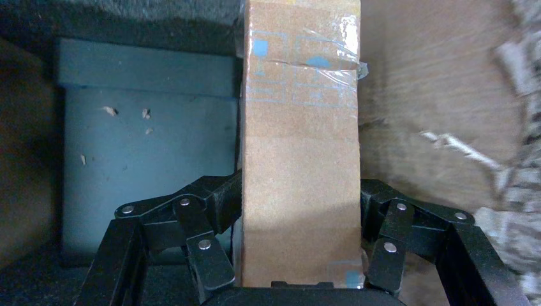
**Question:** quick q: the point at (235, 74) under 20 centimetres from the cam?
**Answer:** No.

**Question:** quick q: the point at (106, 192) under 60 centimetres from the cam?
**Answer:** Yes.

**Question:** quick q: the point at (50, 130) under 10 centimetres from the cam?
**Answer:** No.

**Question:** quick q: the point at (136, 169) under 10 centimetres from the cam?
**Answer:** No.

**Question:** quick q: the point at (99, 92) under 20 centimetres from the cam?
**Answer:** No.

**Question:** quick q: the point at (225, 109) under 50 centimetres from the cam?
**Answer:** Yes.

